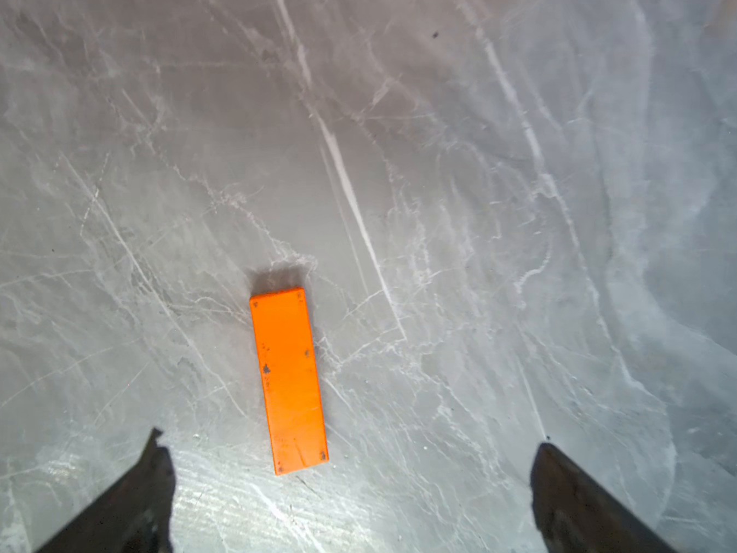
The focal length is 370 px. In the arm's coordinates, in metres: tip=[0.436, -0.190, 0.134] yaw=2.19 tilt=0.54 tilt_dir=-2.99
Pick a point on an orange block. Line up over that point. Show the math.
Orange block: pixel (290, 381)
Going straight down, the gripper lands at: (306, 359)
Error right in the image ≈ -0.008 m
Error up in the image ≈ -0.010 m
Image right, in the arm's axes = (cos(yaw), sin(yaw)) = (cos(2.19), sin(2.19)) = (-0.580, 0.814)
Image up, in the arm's axes = (-sin(yaw), cos(yaw)) = (-0.814, -0.580)
Move = error right × image right + error up × image up = -0.008 × (-0.580, 0.814) + (-0.010) × (-0.814, -0.580) = (0.013, -0.001) m
New position = tip + move = (0.436, -0.190) + (0.013, -0.001) = (0.449, -0.191) m
Distance to move = √(0.013² + (-0.001)²) = 0.013 m
Lined up before moving (within 0.02 m)? 0.013 < 0.02, so yes
